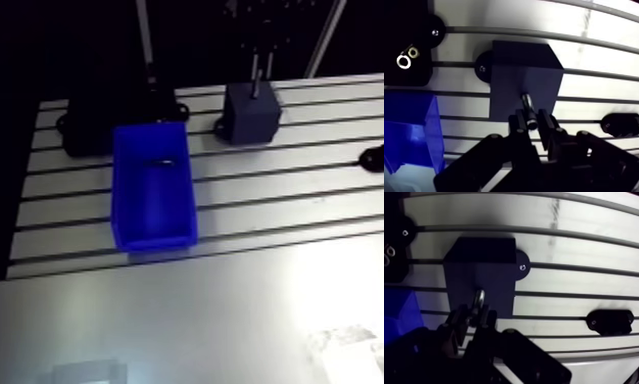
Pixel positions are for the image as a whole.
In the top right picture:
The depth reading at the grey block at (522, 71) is 19 cm.
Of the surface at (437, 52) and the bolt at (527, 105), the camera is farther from the surface at (437, 52).
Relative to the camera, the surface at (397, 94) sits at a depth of 27 cm.
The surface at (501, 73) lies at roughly 19 cm from the camera.
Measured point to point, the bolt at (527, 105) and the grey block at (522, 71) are 3 cm apart.
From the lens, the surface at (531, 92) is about 21 cm away.
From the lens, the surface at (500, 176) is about 40 cm away.
